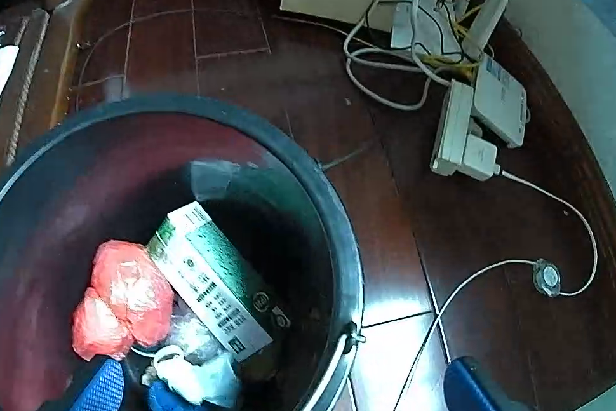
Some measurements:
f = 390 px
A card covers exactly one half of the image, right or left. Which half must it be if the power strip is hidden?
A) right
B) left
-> A
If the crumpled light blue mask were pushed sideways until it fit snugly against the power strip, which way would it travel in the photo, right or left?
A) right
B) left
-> A
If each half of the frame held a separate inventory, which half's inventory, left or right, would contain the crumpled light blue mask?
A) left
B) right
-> A
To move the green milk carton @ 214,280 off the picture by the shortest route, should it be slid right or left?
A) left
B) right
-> A
